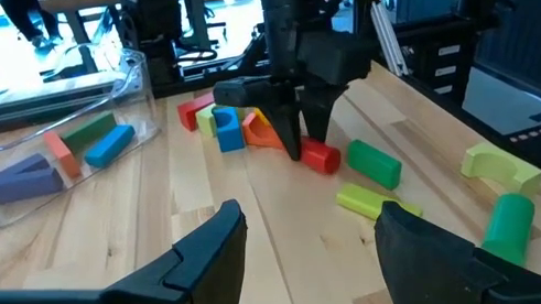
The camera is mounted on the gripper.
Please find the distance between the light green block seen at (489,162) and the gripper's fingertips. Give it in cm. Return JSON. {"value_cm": 30.8}
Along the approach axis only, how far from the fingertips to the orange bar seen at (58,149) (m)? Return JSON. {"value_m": 0.299}
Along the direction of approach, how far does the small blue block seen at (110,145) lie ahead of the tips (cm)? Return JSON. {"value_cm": 33.1}
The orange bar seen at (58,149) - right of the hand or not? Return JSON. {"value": false}
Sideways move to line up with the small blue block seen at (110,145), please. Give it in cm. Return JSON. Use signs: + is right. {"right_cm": -22.2}
